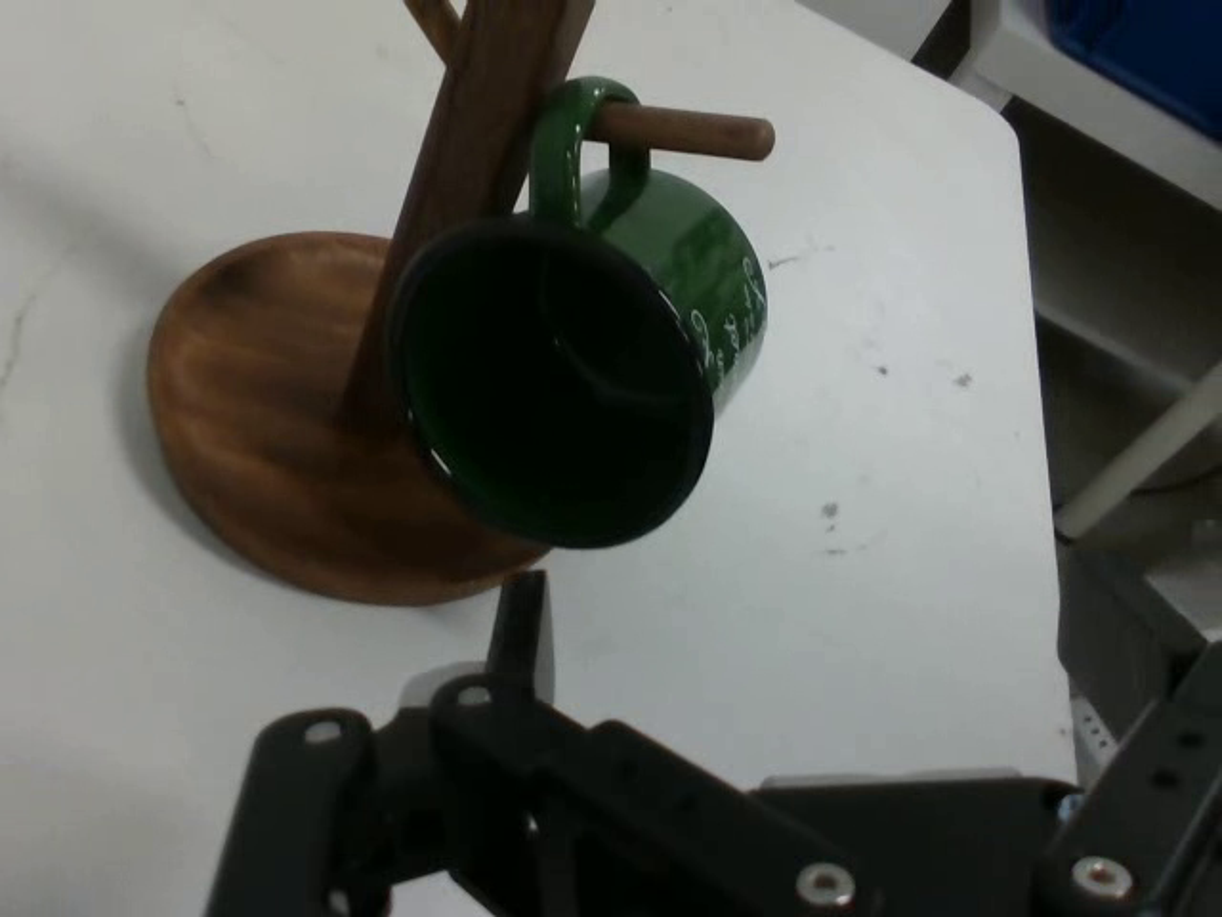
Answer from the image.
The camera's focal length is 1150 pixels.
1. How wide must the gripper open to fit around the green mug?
0.107 meters.
